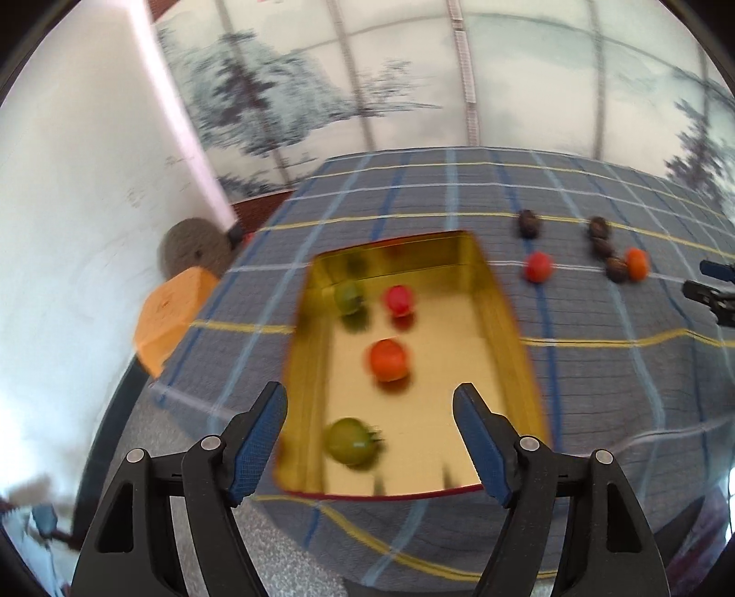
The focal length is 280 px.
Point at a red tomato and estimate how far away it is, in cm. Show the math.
Pixel: (389, 357)
Edge pixels: (385, 339), (391, 381)
Apparent span = sqrt((391 - 385)^2 + (381 - 339)^2) = 42 px
Actual span ≈ 3.4 cm
Distance = focal length * actual span / apparent span = 280 * 3.4 / 42 = 22.7 cm
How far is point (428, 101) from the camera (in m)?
0.800
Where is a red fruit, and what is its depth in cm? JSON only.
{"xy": [539, 266], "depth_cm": 25.1}
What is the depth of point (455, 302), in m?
0.274
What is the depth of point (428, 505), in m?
0.181
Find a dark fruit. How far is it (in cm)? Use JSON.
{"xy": [529, 224], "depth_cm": 30.0}
